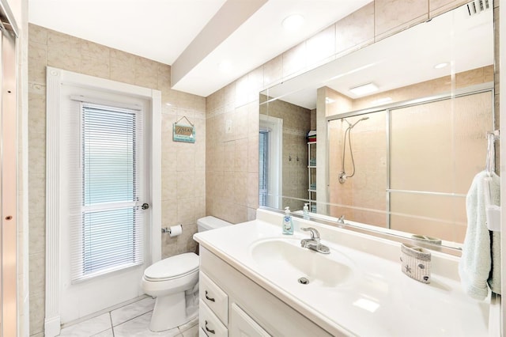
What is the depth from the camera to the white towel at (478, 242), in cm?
47.9
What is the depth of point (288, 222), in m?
1.224
